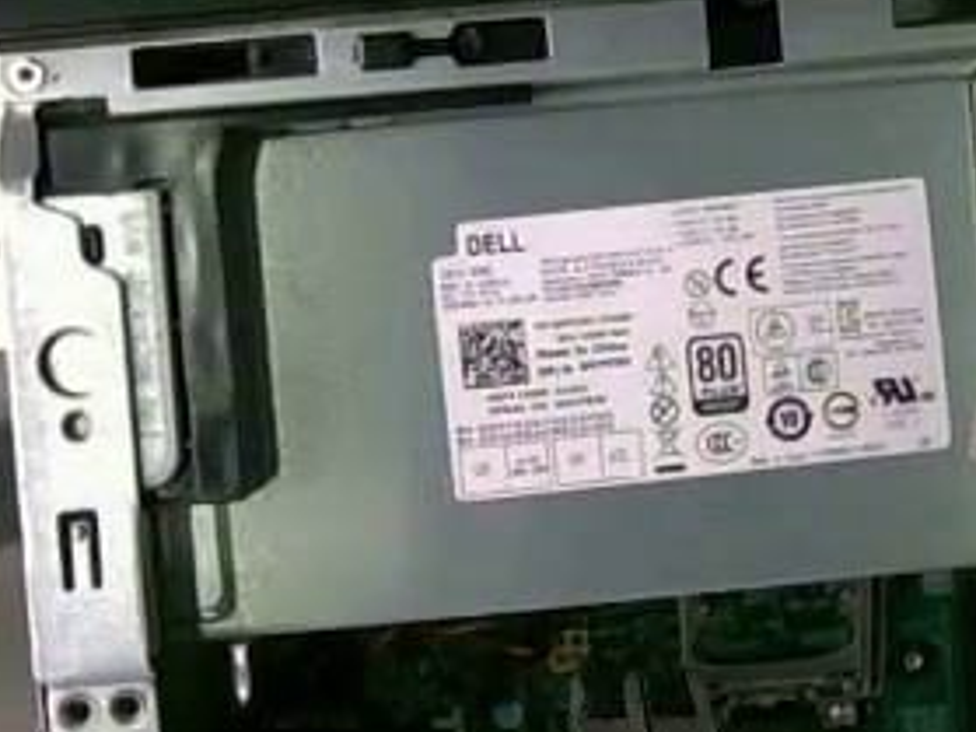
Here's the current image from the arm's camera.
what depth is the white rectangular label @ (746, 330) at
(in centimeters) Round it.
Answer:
Depth: 21 cm.
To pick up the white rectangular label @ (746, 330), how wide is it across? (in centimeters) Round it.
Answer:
Somewhere near 4 cm.
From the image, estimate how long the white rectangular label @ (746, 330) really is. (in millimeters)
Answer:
76 mm or so.
